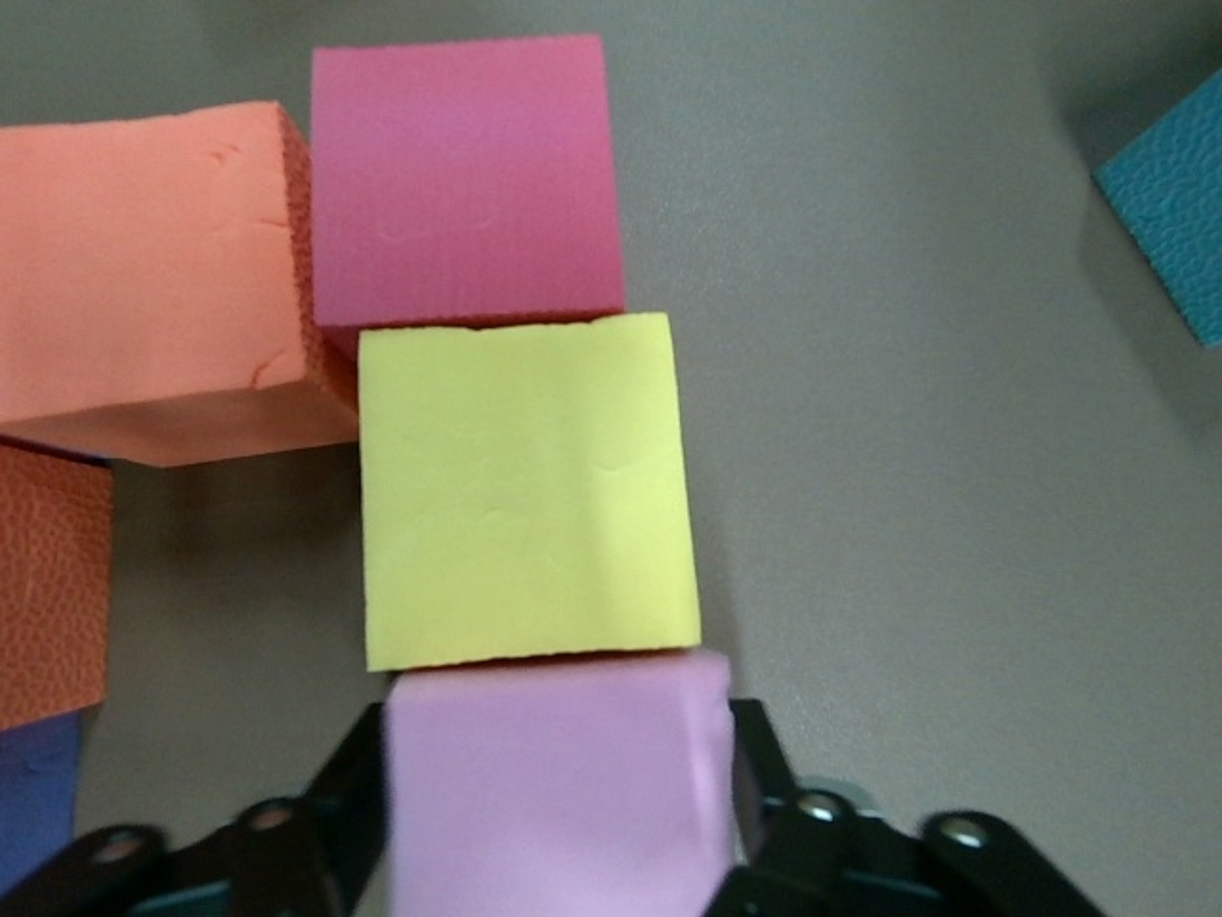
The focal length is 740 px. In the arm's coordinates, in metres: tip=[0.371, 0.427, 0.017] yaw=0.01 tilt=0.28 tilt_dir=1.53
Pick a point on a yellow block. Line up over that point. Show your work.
Yellow block: at (527, 530)
Where the gripper would land: (566, 730)
Error right in the image ≈ -0.006 m
Error up in the image ≈ 0.042 m
Image right, in the arm's axes = (cos(yaw), sin(yaw)) = (cos(0.01), sin(0.01)) = (1.000, 0.010)
Image up, in the arm's axes = (-sin(yaw), cos(yaw)) = (-0.010, 1.000)
Move = error right · image right + error up · image up = -0.006 · (1.000, 0.010) + 0.042 · (-0.010, 1.000) = (-0.006, 0.042) m
Goal = tip + move = (0.371, 0.427) + (-0.006, 0.042) = (0.365, 0.469) m
Distance to move = √((-0.006)² + 0.042²) = 0.042 m
Lined up already (within 0.02 m)? 0.042 ≥ 0.02, so no
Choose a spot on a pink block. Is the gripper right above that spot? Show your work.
Pink block: at (464, 170)
Where the gripper would land: (566, 730)
Error right in the image ≈ -0.018 m
Error up in the image ≈ 0.111 m
Image right, in the arm's axes = (cos(yaw), sin(yaw)) = (cos(0.01), sin(0.01)) = (1.000, 0.010)
Image up, in the arm's axes = (-sin(yaw), cos(yaw)) = (-0.010, 1.000)
Move = error right · image right + error up · image up = -0.018 · (1.000, 0.010) + 0.111 · (-0.010, 1.000) = (-0.019, 0.111) m
Goal = tip + move = (0.371, 0.427) + (-0.019, 0.111) = (0.352, 0.538) m
Distance to move = √((-0.019)² + 0.111²) = 0.113 m
Lined up (within 0.02 m)? 0.113 ≥ 0.02, so no
